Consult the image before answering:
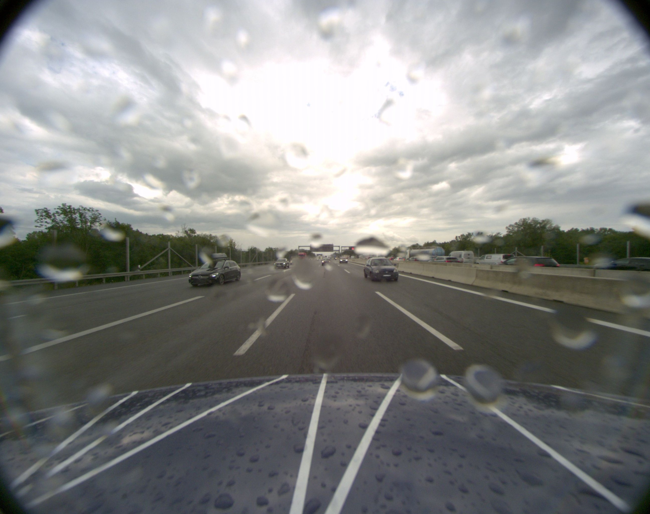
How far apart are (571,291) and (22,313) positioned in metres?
17.8

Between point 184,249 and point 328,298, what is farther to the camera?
point 184,249

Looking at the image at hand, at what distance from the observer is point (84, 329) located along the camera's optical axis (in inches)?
230

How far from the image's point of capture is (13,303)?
33.5 ft

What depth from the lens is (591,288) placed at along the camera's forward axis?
19.9ft

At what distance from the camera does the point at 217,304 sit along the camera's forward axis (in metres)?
8.52

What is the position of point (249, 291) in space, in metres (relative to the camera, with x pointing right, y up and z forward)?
(-3.93, -1.63, 11.69)

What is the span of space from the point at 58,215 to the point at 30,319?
6498 centimetres

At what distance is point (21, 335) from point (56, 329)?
0.54 m

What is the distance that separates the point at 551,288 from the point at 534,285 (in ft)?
1.97

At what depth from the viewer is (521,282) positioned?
822cm

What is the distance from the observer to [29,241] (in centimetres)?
1504

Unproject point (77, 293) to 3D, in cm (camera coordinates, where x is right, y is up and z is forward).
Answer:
(-1418, -191, 1300)

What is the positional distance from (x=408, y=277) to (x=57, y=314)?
17201 mm

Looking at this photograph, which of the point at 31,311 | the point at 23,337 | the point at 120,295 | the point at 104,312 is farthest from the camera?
the point at 120,295

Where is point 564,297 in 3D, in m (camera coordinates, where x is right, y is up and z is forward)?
(6.99, -1.12, 6.70)

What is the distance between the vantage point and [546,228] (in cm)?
7410

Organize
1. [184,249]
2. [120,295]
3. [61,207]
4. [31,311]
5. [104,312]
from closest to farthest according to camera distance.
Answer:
[104,312]
[31,311]
[120,295]
[61,207]
[184,249]

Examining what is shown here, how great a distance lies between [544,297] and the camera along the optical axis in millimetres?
7204

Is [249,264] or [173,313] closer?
[173,313]

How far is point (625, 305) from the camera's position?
209 inches

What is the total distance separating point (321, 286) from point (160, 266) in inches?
2502

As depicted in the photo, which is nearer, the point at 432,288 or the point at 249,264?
the point at 432,288
